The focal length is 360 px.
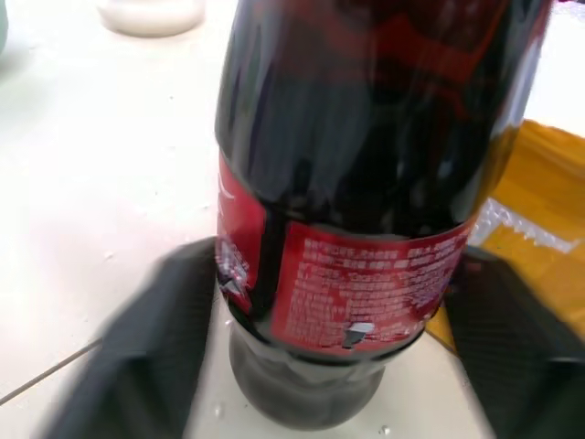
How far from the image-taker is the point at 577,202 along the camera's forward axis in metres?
0.085

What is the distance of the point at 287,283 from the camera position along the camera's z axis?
6.1 centimetres

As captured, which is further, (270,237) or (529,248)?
(529,248)

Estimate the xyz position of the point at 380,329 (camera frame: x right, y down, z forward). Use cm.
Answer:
(1.6, 2.0, 6.6)

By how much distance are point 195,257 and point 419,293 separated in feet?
0.157

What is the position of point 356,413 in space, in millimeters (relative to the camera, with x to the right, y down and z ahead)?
(20, 60, 111)

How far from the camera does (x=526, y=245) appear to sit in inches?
3.91

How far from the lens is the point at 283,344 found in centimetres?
7.0

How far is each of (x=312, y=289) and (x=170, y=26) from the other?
333 mm

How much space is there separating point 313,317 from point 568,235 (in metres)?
0.073

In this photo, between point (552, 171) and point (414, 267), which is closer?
point (414, 267)

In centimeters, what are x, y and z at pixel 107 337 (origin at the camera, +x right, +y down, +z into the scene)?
(-3.2, 2.1, 6.3)

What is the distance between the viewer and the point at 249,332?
7.4 cm

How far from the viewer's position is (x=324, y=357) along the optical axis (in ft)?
0.227

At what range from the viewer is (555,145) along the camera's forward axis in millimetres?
82

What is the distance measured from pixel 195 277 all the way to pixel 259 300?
0.017m

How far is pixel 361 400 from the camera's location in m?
0.109

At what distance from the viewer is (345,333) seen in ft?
0.214

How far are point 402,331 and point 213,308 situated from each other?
0.042 m

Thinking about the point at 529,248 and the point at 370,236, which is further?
the point at 529,248
